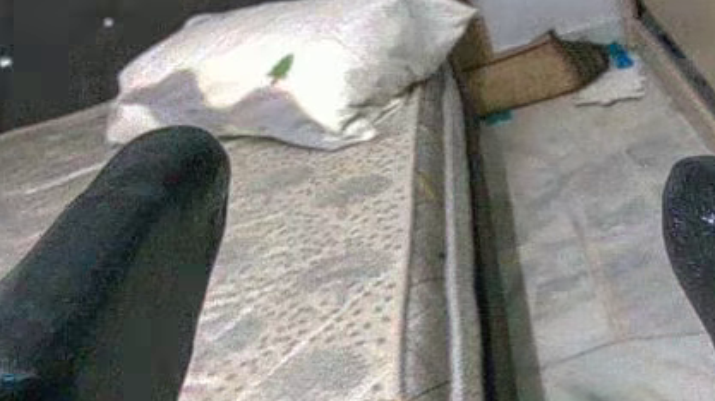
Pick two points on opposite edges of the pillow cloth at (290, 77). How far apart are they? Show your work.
True size ~ 63.0 cm
Opposite edges: (112, 110), (450, 48)
Size in the image = sqrt((450 - 112)**2 + (110 - 48)**2) = 344 px
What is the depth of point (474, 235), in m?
1.035
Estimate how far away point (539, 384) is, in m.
1.056
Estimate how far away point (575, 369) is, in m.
1.057
